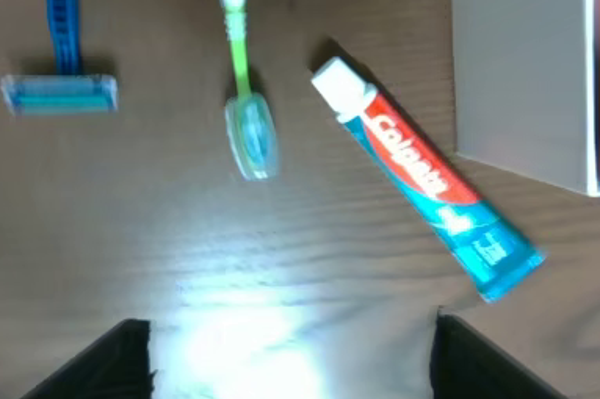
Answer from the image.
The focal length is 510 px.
Dragging the mouse pointer from the Colgate toothpaste near (497,255) to the green toothbrush near (249,116) in this image, which way would it move, left or right?
left
If the image were flipped vertically, which would be further left, the Colgate toothpaste near (497,255) or the green toothbrush near (249,116)?
the green toothbrush
